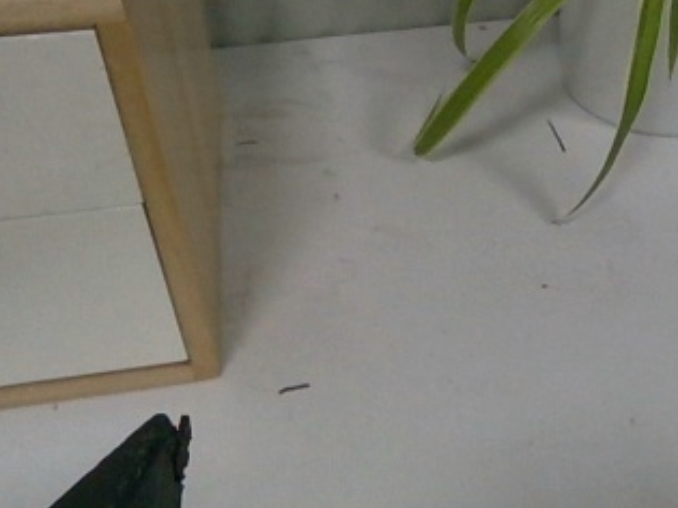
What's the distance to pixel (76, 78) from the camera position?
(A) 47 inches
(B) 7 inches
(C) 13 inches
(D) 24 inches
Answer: C
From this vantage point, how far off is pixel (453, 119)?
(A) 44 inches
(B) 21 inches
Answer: B
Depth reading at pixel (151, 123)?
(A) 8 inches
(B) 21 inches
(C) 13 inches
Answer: C
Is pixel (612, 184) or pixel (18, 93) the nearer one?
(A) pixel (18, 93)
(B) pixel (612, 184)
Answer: A
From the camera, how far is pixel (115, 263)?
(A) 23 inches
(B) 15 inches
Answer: B
